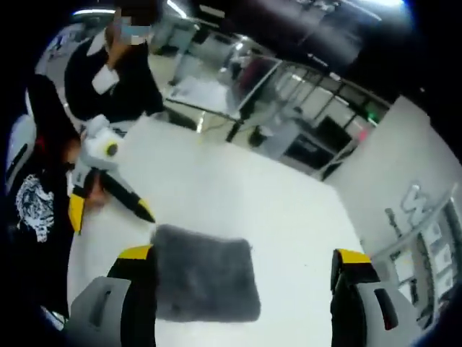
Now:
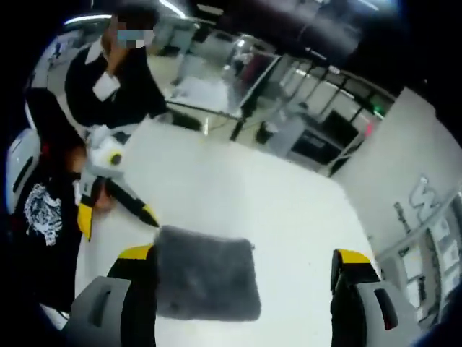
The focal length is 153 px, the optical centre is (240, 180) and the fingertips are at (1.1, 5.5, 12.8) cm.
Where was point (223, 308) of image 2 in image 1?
[224, 309]
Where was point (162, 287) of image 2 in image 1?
[161, 287]
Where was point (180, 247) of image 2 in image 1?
[180, 247]
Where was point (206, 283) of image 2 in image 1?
[206, 283]
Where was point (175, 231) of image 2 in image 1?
[175, 231]
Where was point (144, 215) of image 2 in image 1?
[139, 209]
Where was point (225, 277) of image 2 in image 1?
[225, 277]
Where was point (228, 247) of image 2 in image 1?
[227, 247]
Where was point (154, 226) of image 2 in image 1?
[149, 221]
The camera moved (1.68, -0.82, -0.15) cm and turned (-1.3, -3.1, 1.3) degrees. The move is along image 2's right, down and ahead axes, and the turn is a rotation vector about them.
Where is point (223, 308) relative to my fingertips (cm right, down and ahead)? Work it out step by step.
Match in image 1: (224, 309)
Lens distortion: too large to triangulate
Estimated depth ≈ 18.3 cm
Right of the camera ≈ -2.8 cm
Down from the camera ≈ 20.6 cm
Offset = (right, down, depth) - fingertips = (-2.8, 20.6, 18.3) - (1.1, 5.5, 12.8) = (-3.9, 15.1, 5.5) cm
Would closing now pinch that exact spot? no
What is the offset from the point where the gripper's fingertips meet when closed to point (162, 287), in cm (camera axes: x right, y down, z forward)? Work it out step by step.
Match in image 1: (161, 287)
Lens distortion: too large to triangulate
Estimated depth ≈ 17.9 cm
Right of the camera ≈ -12.8 cm
Down from the camera ≈ 17.3 cm
Offset = (right, down, depth) - fingertips = (-12.8, 17.3, 17.9) - (1.1, 5.5, 12.8) = (-13.9, 11.8, 5.1) cm
Would closing now pinch that exact spot? no
